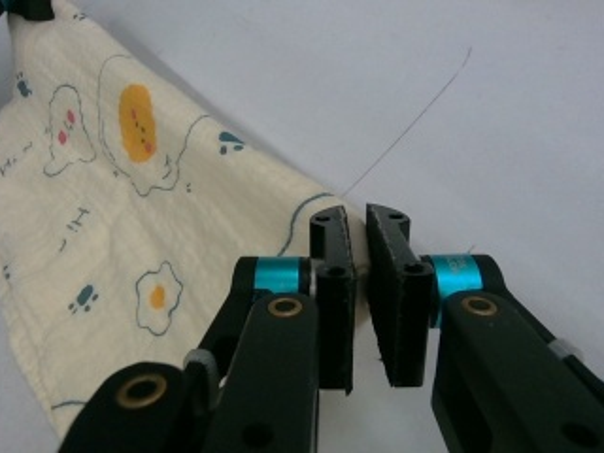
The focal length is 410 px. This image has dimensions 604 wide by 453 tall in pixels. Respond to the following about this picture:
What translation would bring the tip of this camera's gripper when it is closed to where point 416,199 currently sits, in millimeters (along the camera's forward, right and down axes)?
(47, 33, -17)

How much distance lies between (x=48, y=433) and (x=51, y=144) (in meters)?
0.183

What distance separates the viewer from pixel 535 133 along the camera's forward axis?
154 millimetres

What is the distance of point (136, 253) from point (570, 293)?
0.584 ft

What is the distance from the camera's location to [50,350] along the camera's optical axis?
0.621 feet

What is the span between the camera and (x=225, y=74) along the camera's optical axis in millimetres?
242

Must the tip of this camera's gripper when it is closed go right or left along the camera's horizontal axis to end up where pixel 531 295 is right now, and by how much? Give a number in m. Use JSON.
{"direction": "right", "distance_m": 0.062}

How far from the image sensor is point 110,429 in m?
0.049

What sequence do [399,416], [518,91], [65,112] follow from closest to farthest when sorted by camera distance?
[399,416] → [518,91] → [65,112]

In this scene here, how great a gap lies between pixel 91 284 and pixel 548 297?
0.194m

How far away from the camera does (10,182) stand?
0.268 m

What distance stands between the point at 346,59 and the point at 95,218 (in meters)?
0.157

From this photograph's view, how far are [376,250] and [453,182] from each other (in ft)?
0.257

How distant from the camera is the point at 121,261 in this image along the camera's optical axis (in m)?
0.199

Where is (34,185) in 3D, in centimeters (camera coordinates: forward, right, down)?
(25.8, -16.6, -2.5)

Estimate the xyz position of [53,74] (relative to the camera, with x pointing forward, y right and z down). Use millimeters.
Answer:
(266, -159, -98)

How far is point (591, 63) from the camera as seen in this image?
0.523 ft

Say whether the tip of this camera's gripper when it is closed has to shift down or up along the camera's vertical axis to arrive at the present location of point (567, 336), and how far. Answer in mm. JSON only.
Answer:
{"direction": "down", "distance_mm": 27}

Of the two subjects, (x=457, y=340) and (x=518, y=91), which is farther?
(x=518, y=91)

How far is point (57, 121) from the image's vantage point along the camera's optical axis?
0.269 meters

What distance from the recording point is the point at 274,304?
0.070m

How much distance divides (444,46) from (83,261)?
20.6cm

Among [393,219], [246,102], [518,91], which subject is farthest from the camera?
[246,102]

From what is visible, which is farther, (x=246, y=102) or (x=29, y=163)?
(x=29, y=163)

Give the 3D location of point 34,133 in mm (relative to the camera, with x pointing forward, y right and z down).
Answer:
(284, -183, -64)

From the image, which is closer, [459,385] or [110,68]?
[459,385]

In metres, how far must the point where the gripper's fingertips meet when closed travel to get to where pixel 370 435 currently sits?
0.061
